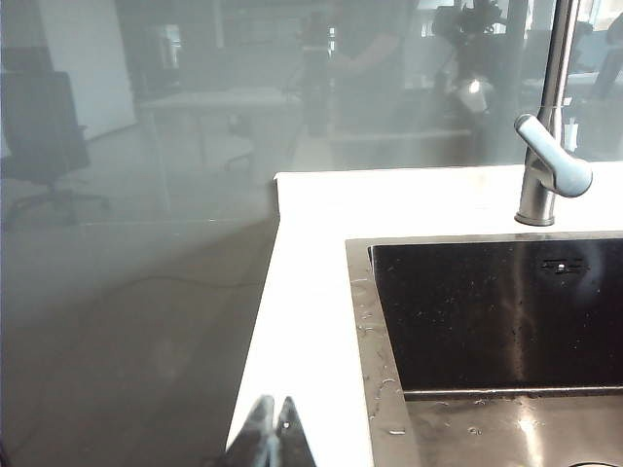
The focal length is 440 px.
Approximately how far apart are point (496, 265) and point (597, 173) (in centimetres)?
23.8

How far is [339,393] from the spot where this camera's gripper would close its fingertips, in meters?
0.201

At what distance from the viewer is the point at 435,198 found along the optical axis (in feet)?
2.044

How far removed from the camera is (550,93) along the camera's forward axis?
50.9 centimetres

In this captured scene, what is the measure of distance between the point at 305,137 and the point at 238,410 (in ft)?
1.363

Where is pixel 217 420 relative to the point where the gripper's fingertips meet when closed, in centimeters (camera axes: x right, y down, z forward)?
(-16.8, 28.5, 67.5)

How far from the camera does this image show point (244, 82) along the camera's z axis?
1.906 feet

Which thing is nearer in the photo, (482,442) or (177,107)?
(482,442)

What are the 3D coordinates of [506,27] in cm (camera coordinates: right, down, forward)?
(23.7, -26.3, 56.3)

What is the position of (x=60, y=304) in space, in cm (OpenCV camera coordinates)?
(-40.1, 10.7, 68.8)

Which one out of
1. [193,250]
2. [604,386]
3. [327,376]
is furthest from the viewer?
[193,250]

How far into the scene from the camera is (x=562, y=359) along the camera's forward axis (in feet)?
1.792

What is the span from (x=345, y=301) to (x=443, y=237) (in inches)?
7.05

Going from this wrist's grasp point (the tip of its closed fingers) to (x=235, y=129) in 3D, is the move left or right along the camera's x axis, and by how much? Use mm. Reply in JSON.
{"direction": "left", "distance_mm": 106}

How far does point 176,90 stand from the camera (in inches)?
22.91

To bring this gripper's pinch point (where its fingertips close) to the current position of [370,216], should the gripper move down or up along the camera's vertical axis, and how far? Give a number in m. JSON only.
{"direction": "up", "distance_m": 0.063}

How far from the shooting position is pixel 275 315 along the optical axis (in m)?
0.376

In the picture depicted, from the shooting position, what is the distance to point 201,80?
578mm

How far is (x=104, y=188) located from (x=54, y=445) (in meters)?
0.499

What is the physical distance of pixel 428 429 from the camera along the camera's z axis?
0.512 m

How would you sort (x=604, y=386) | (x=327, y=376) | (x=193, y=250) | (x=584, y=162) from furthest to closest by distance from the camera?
1. (x=193, y=250)
2. (x=604, y=386)
3. (x=584, y=162)
4. (x=327, y=376)

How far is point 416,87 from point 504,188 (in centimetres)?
18.4

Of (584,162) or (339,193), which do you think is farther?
(339,193)

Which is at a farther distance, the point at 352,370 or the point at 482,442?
the point at 482,442

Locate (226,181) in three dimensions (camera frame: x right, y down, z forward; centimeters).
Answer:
(-13.3, -7.6, 62.6)

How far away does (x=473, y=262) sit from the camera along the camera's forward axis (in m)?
0.504

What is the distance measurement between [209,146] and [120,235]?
19.3 centimetres
